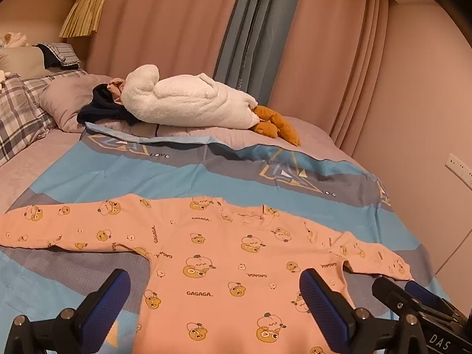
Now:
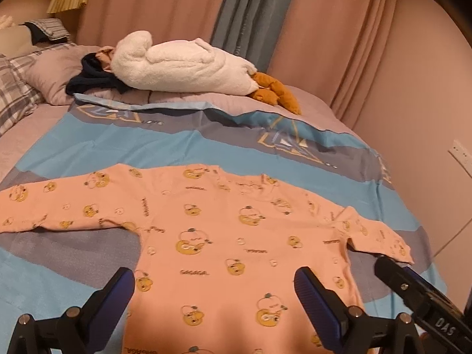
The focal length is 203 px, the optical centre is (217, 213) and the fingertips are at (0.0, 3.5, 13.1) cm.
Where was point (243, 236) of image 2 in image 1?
[245, 262]
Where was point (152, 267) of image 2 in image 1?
[161, 288]
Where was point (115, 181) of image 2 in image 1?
[126, 210]
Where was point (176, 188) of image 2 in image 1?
[183, 218]
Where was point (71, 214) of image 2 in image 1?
[86, 237]
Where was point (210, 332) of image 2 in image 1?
[213, 346]
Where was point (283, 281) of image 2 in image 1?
[282, 302]
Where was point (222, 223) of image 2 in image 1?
[225, 250]
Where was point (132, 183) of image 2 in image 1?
[142, 212]
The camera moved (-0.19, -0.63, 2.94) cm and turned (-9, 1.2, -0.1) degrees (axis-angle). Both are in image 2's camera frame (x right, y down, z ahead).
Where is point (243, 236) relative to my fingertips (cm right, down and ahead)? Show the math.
Match in image 1: (245, 262)
Lens distortion: small
With the camera's turn undone = (245, 262) rotated by (9, -1.2, 0.1) degrees = (240, 229)
Parallax in y = 229 - 236 = -7 px, too small to triangulate
Depth by eye ~ 30.4 cm
Right of the camera = (x - centre x) * depth / focal length = (243 - 217) * 30.4 / 203 = 3.9 cm
Down from the camera = (y - centre y) * depth / focal length = (236 - 213) * 30.4 / 203 = 3.4 cm
Offset = (right, down, depth) - fingertips = (3.9, 3.4, 30.4) - (0.0, 3.5, 13.1) = (3.9, -0.1, 17.3) cm
If I closed now, would that point be between the fingertips? no
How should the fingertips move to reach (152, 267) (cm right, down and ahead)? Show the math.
Match in image 1: (161, 288)
Lens distortion: too large to triangulate
Depth by eye ~ 23.1 cm
Right of the camera ~ -7.9 cm
Down from the camera ~ 6.6 cm
Offset = (right, down, depth) - fingertips = (-7.9, 6.6, 23.1) - (0.0, 3.5, 13.1) = (-7.9, 3.1, 10.0) cm
If I closed now, would that point be between the fingertips? no
